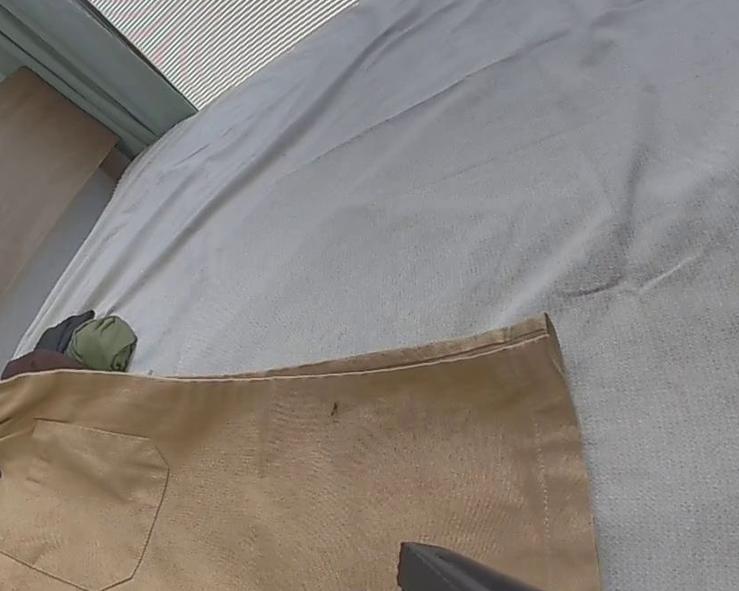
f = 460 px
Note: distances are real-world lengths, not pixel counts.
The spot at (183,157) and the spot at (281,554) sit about 91.9 cm from each other.
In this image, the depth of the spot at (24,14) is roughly 90.8 cm.
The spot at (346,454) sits 27.7 cm from the camera.
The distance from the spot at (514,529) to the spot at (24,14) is 147.1 cm.
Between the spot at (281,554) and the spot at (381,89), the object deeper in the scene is the spot at (381,89).
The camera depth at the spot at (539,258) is 30.4 cm.
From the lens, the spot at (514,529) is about 21.3 cm away.
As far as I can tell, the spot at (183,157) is 96.0 cm from the camera.
